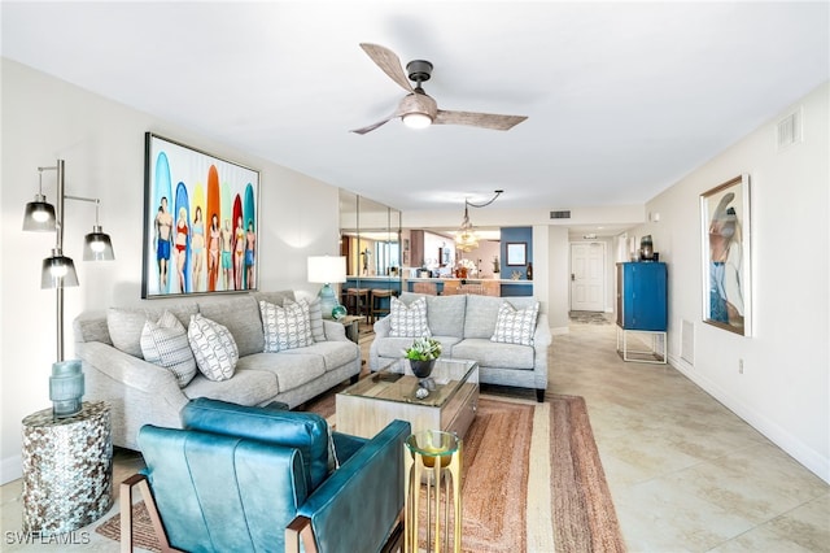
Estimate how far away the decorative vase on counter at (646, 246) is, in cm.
556.2
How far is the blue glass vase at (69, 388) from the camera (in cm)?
194.1
